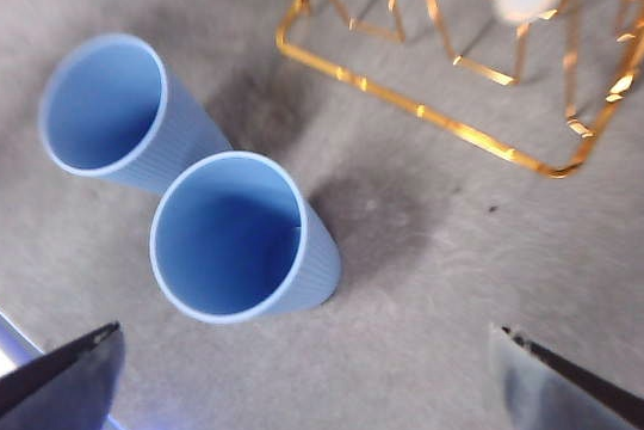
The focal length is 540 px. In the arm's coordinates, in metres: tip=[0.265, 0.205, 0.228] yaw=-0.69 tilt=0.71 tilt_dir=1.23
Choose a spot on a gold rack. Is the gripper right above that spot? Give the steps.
Gold rack: pixel (637, 34)
Where the gripper would land: (420, 384)
Offset right in the picture ~ 0.124 m
Offset up in the picture ~ 0.172 m
Picture right, in the arm's axes = (cos(yaw), sin(yaw)) = (cos(-0.69), sin(-0.69)) = (0.771, -0.637)
Picture up, in the arm's axes = (-sin(yaw), cos(yaw)) = (0.637, 0.771)
Move = offset right * picture right + offset up * picture up = 0.124 * (0.771, -0.637) + 0.172 * (0.637, 0.771) = (0.205, 0.054) m
Goal = tip + move = (0.265, 0.205) + (0.205, 0.054) = (0.470, 0.259) m
Length of the move = sqrt(0.205**2 + 0.054**2) = 0.212 m
Lined up (within 0.02 m)? 0.212 >= 0.02, so no
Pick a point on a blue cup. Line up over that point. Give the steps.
Blue cup: pixel (121, 120)
Where the gripper would land: (420, 384)
Offset right in the picture ~ -0.182 m
Offset up in the picture ~ 0.167 m
Picture right, in the arm's axes = (cos(yaw), sin(yaw)) = (cos(-0.69), sin(-0.69)) = (0.771, -0.637)
Picture up, in the arm's axes = (-sin(yaw), cos(yaw)) = (0.637, 0.771)
Move = offset right * picture right + offset up * picture up = -0.182 * (0.771, -0.637) + 0.167 * (0.637, 0.771) = (-0.034, 0.245) m
Goal = tip + move = (0.265, 0.205) + (-0.034, 0.245) = (0.231, 0.450) m
Length of the move = sqrt((-0.034)**2 + 0.245**2) = 0.247 m
Already lined up (within 0.02 m)? 0.247 >= 0.02, so no
